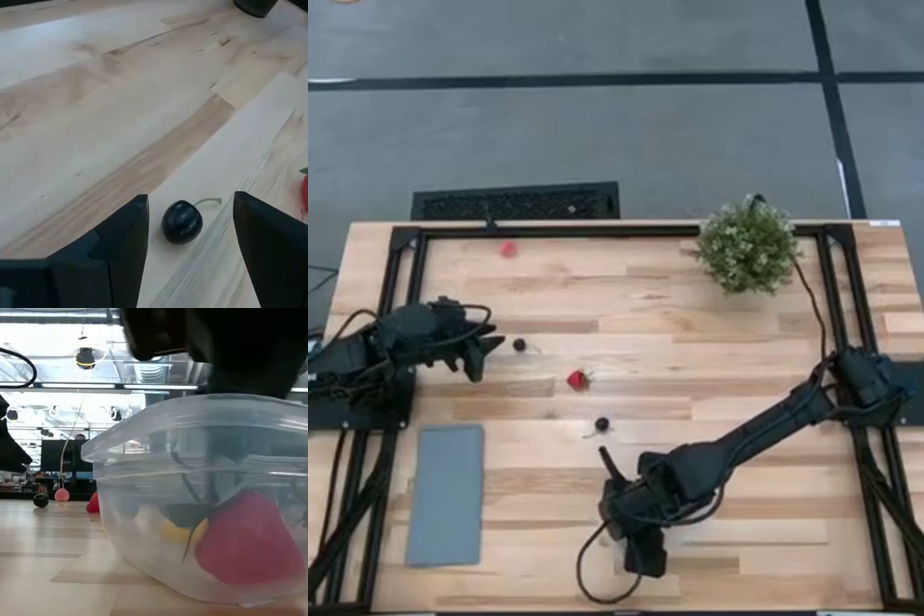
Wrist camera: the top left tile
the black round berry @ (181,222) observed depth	16.6 cm.
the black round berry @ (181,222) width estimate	2.5 cm.
